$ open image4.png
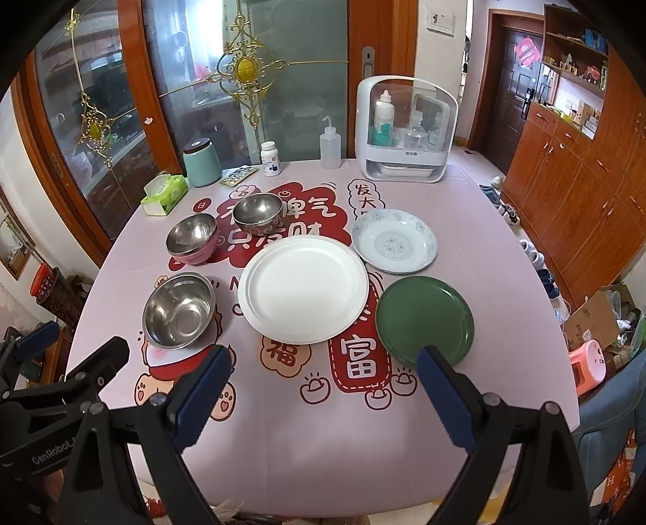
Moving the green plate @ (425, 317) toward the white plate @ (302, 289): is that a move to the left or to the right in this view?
left
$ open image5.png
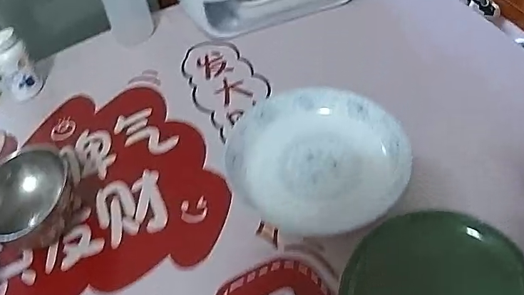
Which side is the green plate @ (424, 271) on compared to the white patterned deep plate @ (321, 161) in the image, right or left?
right
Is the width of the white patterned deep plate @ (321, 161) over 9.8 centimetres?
yes
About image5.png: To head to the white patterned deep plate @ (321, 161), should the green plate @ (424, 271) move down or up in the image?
up
